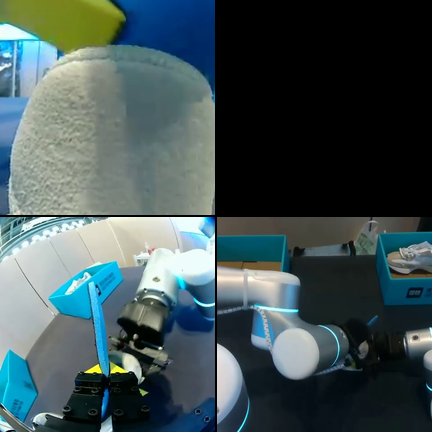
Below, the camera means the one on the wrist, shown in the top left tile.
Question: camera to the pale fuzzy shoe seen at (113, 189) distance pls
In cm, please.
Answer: Roughly 4.8 cm.

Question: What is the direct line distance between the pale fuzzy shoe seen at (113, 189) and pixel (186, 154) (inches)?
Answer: Roughly 0.9 in.

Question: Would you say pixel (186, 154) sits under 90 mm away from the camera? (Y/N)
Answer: Y.

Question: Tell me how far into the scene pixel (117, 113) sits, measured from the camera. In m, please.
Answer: Roughly 0.054 m.

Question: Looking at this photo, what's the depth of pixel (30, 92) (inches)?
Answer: Roughly 82.0 in.

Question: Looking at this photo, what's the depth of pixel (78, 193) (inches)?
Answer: Roughly 1.9 in.

